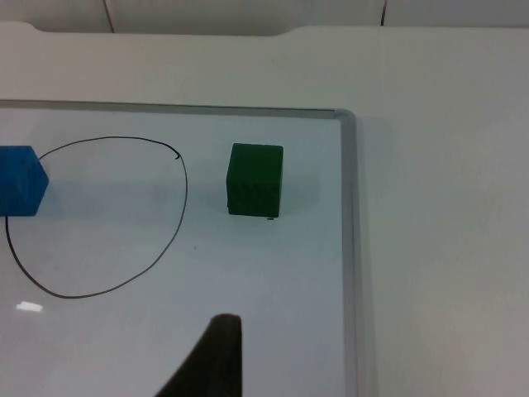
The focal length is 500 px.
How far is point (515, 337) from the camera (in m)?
0.40
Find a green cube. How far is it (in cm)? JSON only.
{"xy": [254, 177], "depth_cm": 45.1}
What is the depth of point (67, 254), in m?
0.46
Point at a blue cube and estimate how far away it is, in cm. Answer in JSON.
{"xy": [22, 175], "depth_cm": 46.7}
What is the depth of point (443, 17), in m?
0.71
